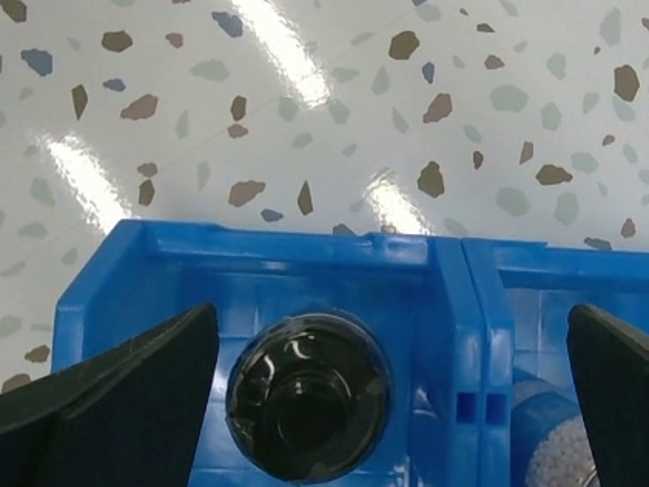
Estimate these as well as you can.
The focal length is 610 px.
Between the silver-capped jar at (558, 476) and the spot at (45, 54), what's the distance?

0.33 metres

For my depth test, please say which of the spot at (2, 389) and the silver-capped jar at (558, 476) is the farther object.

The spot at (2, 389)

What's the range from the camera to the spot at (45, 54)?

0.34 metres

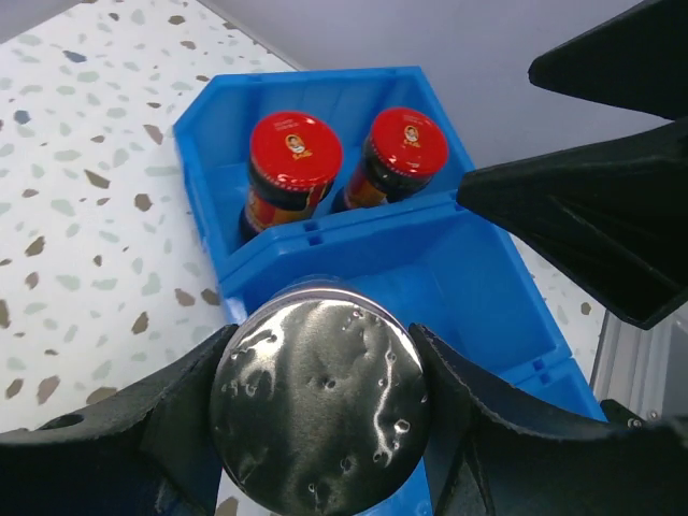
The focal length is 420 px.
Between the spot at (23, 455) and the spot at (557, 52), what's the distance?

0.23 metres

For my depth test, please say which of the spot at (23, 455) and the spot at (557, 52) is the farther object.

The spot at (557, 52)

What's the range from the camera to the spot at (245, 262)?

0.31 metres

